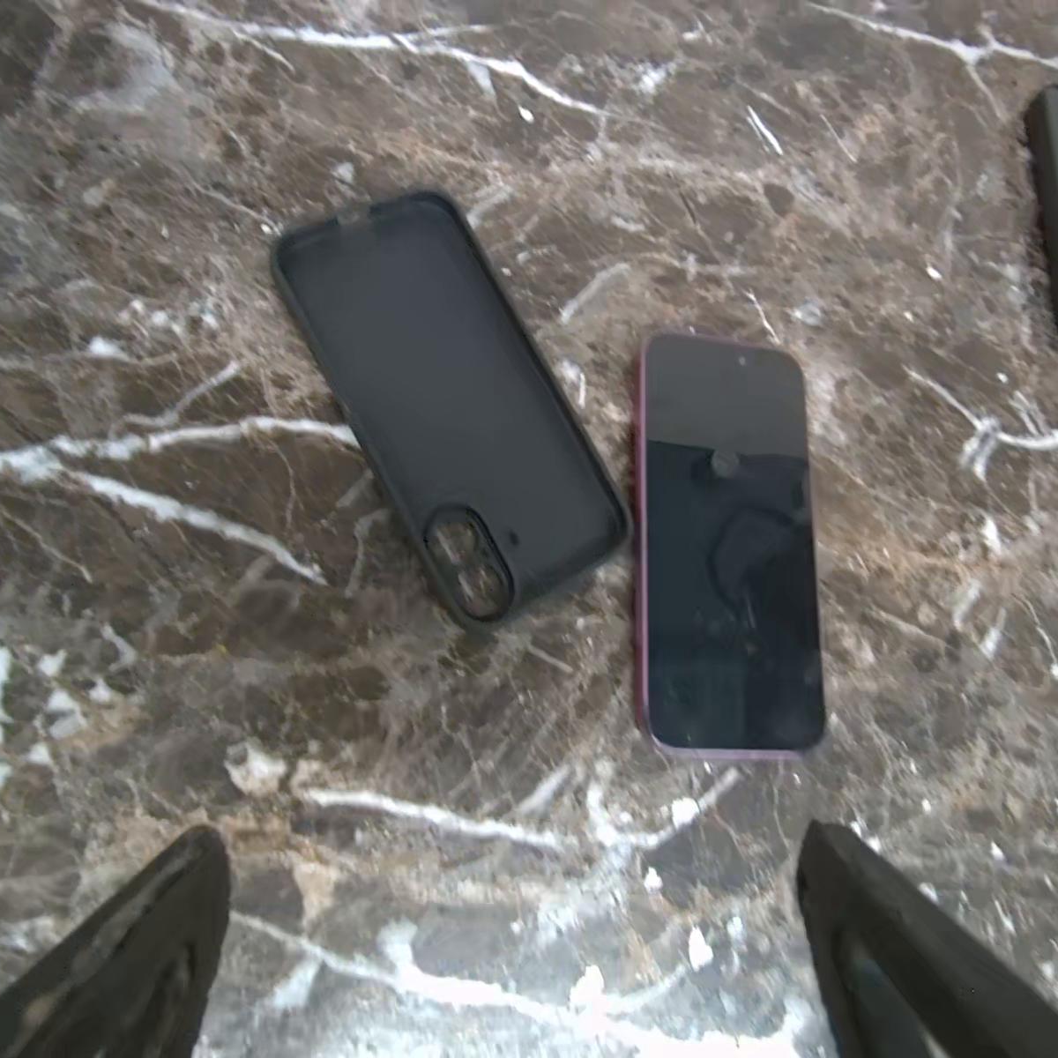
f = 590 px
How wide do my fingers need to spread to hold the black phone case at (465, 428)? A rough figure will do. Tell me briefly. Around 7 cm across.
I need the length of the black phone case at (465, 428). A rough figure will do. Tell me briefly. around 15 cm
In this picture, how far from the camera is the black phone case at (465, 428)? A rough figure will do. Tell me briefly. About 21 cm.
